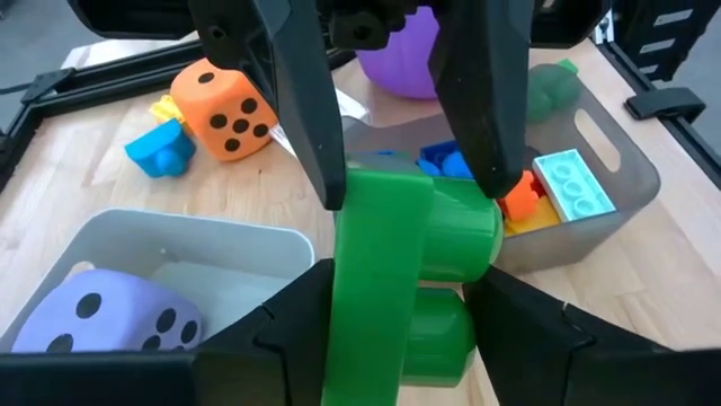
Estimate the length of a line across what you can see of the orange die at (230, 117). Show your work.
Actual size ≈ 10.6 cm
Endpoints: (189, 66), (256, 150)
Size in the image = sqrt((256 - 189)^2 + (150 - 66)^2) = 107 px
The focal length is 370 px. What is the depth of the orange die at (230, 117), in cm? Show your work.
Distance from the camera = focal length * actual size / size in the image = 370 * 10.6 / 107 = 36.7 cm
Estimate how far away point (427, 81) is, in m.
0.356
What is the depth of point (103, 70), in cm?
52.8
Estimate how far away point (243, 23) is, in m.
0.105
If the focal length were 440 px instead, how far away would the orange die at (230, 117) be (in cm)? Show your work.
Distance from the camera = focal length * actual size / size in the image = 440 * 10.6 / 107 = 43.6 cm
